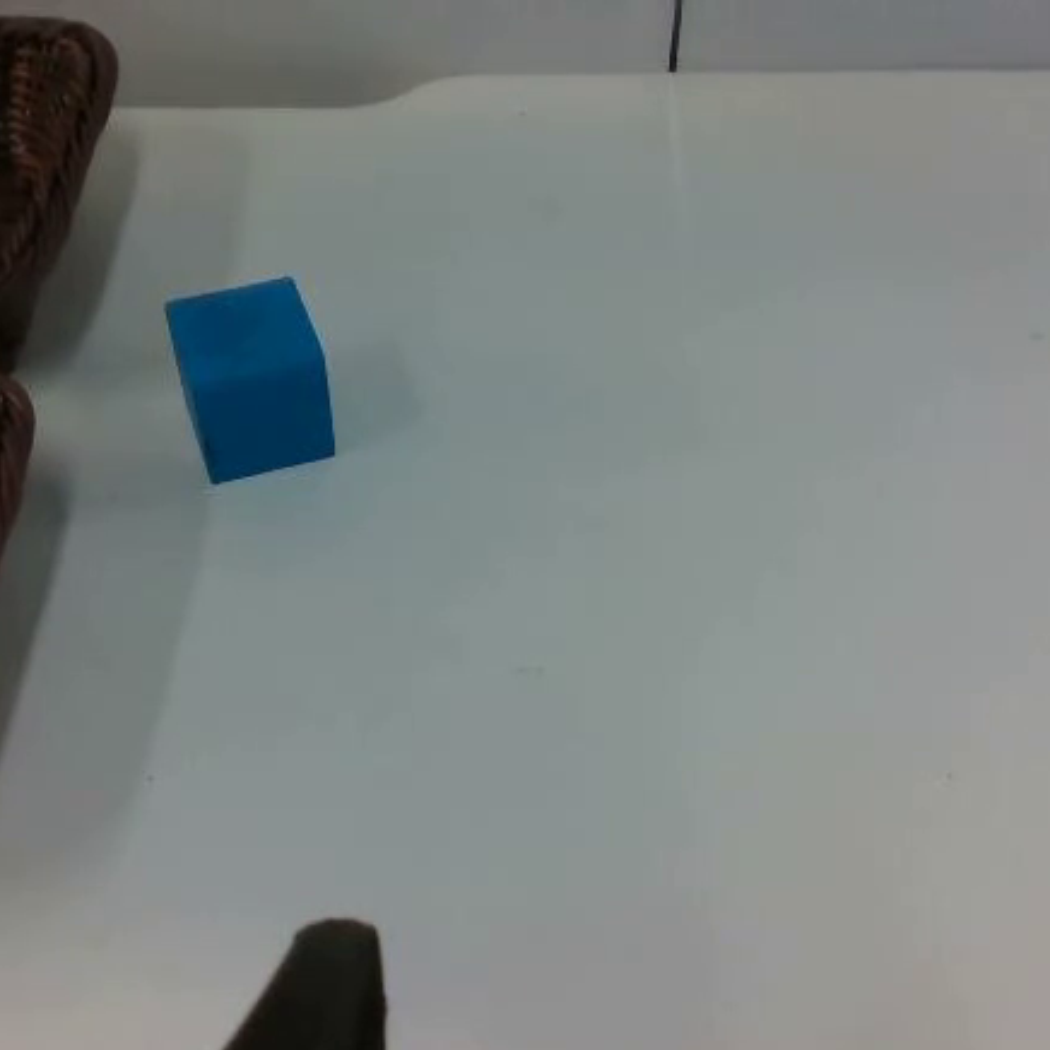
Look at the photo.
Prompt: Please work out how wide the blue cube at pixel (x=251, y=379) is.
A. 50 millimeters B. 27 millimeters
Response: A. 50 millimeters

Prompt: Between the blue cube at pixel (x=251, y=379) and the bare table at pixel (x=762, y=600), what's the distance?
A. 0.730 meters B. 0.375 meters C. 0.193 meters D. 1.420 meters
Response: C. 0.193 meters

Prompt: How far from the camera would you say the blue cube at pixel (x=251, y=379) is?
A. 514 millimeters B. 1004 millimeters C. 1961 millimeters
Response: A. 514 millimeters

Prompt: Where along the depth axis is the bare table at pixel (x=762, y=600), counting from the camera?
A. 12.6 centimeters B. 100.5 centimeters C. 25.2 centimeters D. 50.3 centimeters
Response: D. 50.3 centimeters

